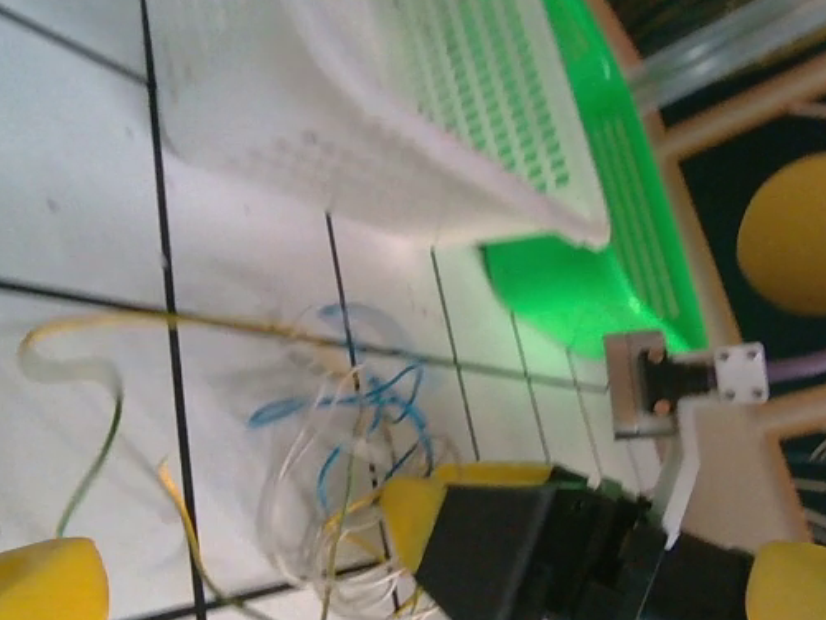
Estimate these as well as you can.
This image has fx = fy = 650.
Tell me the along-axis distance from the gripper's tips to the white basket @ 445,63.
39.4cm more.
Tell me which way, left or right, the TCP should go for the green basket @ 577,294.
It's right for the green basket @ 577,294.
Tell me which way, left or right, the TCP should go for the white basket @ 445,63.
Hmm, right.
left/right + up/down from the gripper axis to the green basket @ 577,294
Move the gripper 10.4cm to the right and 9.5cm down.
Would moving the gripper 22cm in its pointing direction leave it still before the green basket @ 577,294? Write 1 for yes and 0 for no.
1
